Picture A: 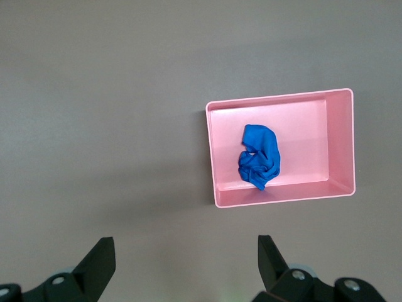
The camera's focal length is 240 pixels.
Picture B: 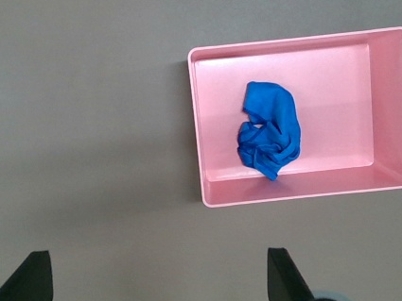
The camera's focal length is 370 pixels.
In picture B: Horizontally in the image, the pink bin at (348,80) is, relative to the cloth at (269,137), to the right.
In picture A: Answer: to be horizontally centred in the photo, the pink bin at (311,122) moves left.
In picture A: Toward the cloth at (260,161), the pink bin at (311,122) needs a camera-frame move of 135 mm to the left, 97 mm down and 4 mm back.
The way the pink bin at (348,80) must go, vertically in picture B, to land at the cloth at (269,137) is down.
